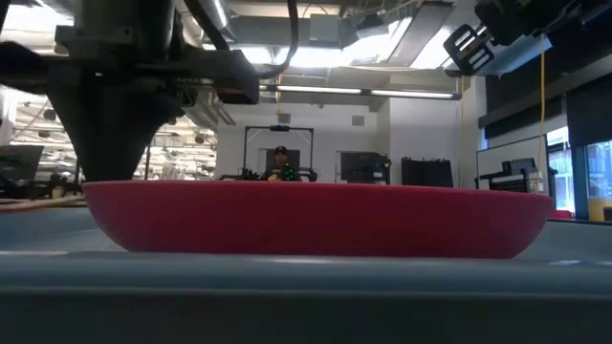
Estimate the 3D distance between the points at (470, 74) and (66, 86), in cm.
39.2
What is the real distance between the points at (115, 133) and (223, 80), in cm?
7.5
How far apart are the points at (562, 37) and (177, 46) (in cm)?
46.5
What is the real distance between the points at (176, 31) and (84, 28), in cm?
6.5
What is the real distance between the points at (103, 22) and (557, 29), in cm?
50.4
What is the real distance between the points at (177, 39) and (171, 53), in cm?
1.1
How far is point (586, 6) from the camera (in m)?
0.39
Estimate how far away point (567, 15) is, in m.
0.37
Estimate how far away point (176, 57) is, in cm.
23.2
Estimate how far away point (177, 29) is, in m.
0.24
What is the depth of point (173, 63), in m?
0.20
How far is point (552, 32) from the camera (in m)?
0.41
